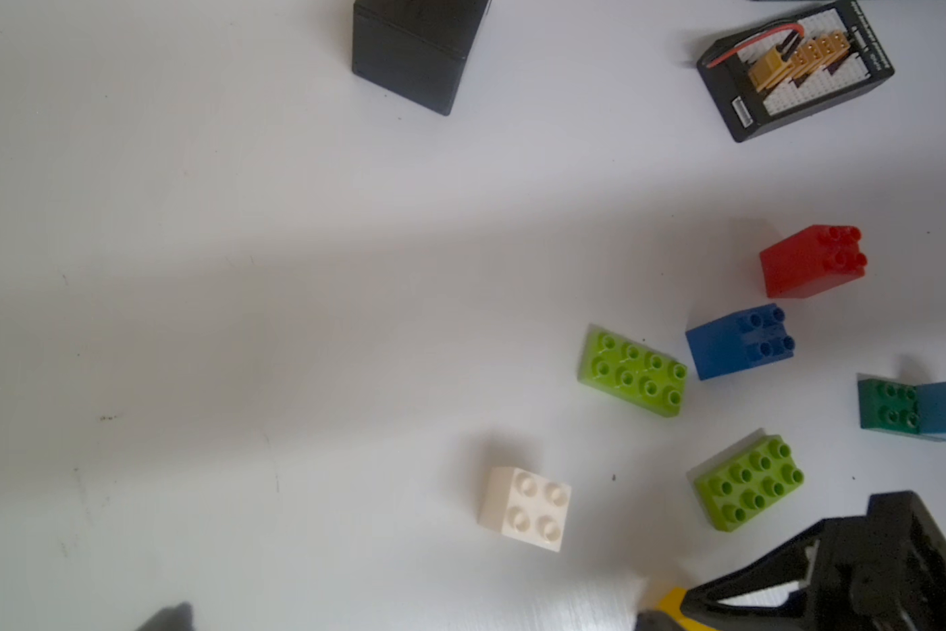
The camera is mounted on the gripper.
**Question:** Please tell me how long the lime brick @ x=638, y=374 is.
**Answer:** 2.5 inches

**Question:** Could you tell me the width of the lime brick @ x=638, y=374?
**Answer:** 1.3 inches

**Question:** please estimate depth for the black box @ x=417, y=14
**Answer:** 9.8 inches

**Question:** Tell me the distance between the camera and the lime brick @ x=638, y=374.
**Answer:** 10.8 inches

